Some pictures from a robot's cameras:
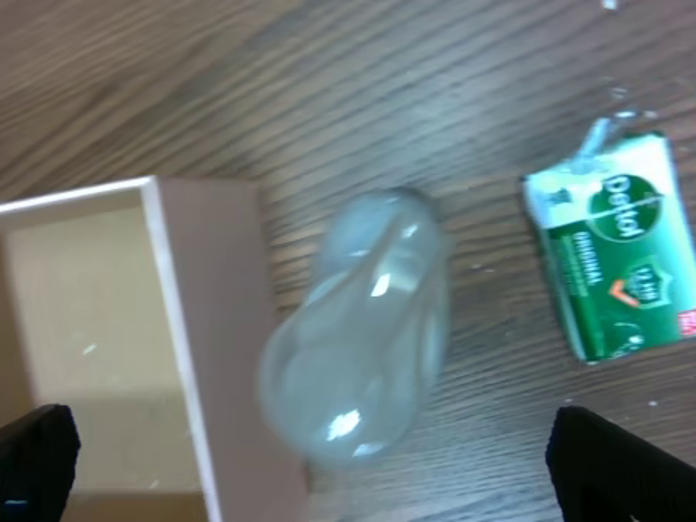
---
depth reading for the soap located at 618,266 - 218 mm
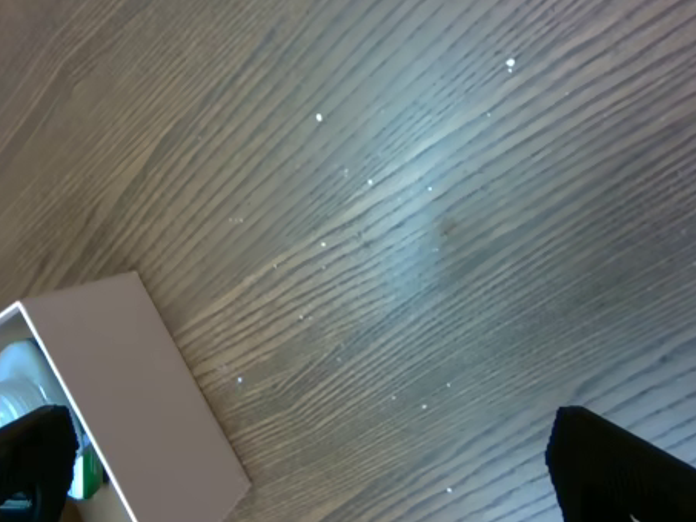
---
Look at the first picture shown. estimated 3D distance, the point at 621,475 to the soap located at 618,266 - 161 mm
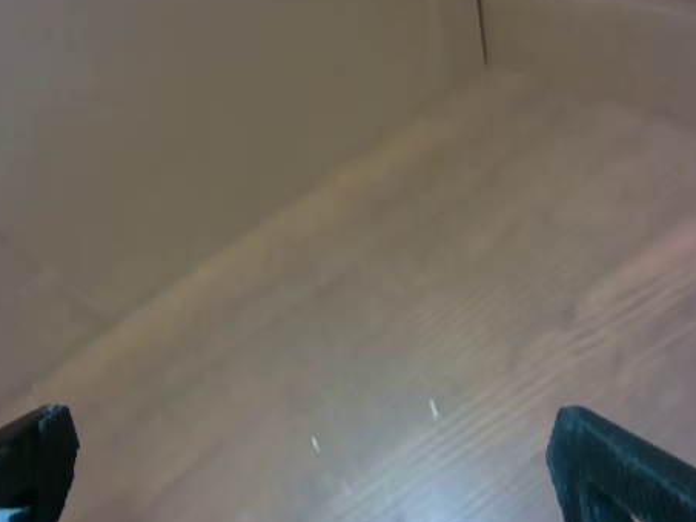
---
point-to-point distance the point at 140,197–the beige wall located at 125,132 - 81 mm
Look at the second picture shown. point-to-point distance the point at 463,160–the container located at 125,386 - 254 mm
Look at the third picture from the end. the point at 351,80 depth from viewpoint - 255 mm
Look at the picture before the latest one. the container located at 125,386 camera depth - 313 mm
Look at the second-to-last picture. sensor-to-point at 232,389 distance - 363 mm
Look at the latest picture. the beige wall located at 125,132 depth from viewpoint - 523 mm
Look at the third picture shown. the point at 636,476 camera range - 74 mm
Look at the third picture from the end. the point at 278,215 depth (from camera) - 271 mm
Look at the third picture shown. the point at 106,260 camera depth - 593 mm
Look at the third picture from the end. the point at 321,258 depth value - 268 mm
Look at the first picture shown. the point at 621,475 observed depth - 77 mm
